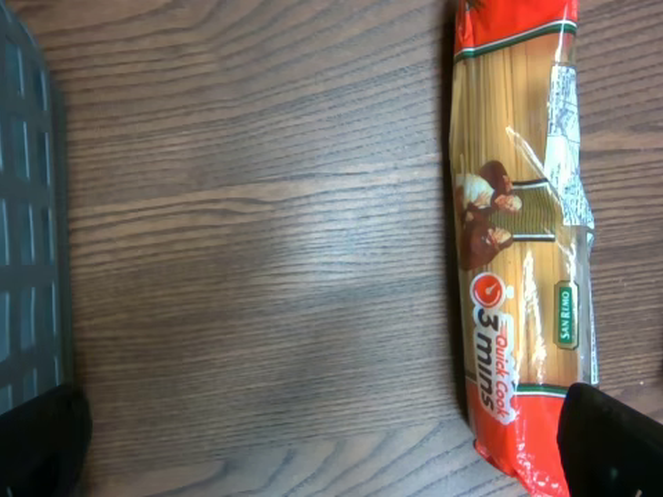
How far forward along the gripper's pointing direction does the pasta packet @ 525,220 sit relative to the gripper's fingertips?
0.137 m
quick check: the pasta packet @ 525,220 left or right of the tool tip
right
